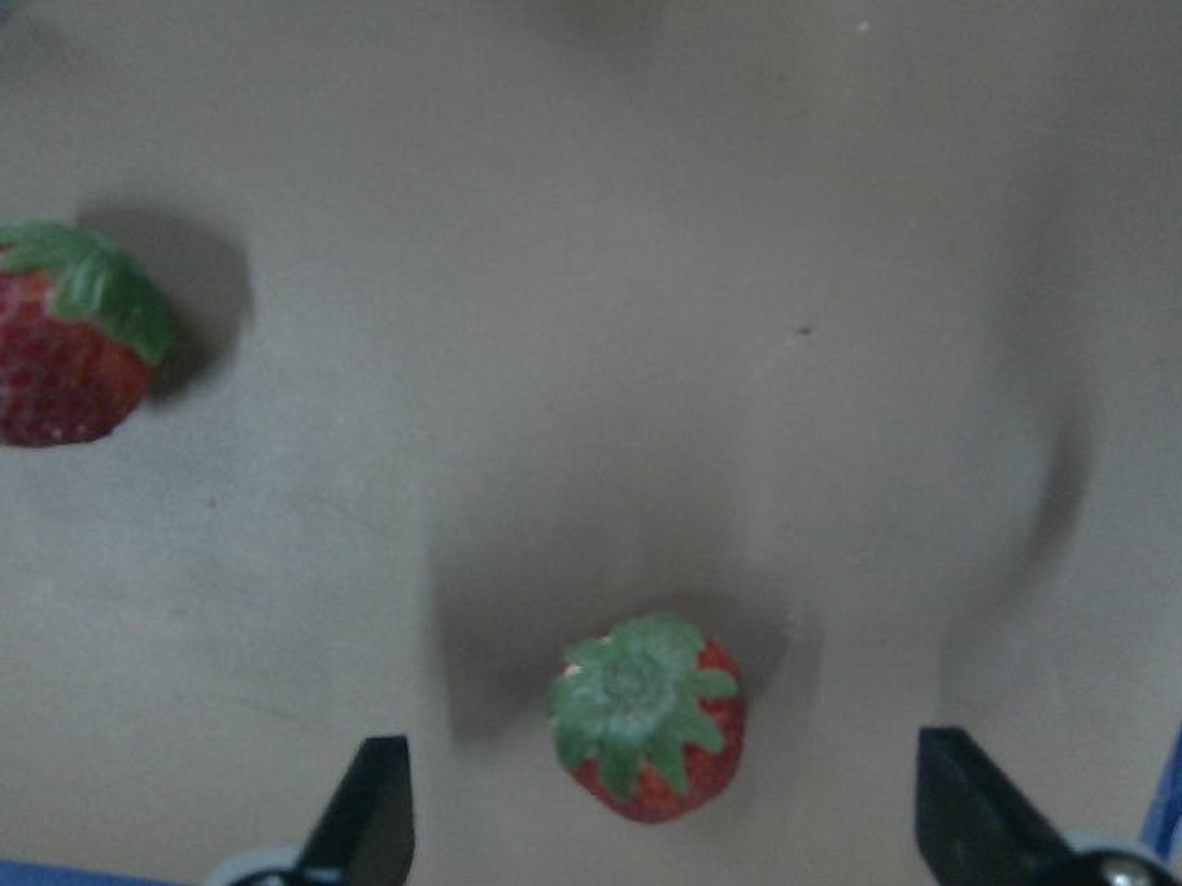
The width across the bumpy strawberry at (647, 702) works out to 3.2 cm.
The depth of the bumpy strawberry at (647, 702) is 13.9 cm.
